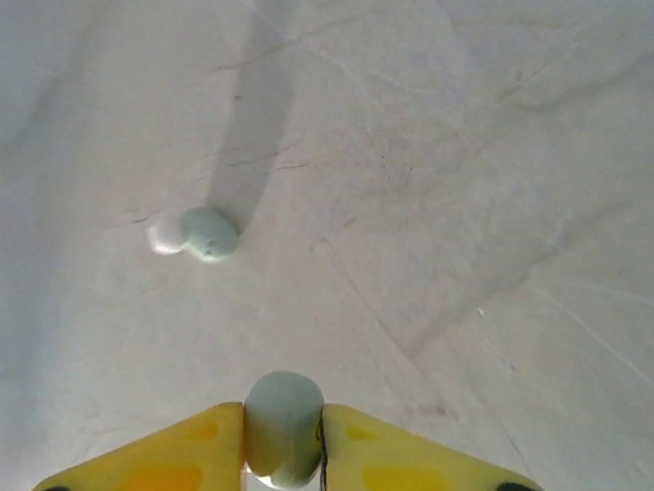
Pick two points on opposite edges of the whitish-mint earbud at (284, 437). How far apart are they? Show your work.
Physical span ≈ 2.0 cm
Endpoints: (284, 371), (284, 489)
Span in pixels = 489 - 371 = 118 px
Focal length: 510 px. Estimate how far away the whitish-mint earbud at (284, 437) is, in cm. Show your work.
Distance = focal length × physical span / span in pixels = 510 × 2.0 / 118 = 8.6 cm
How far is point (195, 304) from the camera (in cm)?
18.8
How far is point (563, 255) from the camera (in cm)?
12.0
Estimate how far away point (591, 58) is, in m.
0.113
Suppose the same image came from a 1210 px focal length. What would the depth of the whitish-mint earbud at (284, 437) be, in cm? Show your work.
Distance = focal length × physical span / span in pixels = 1210 × 2.0 / 118 = 20.5 cm
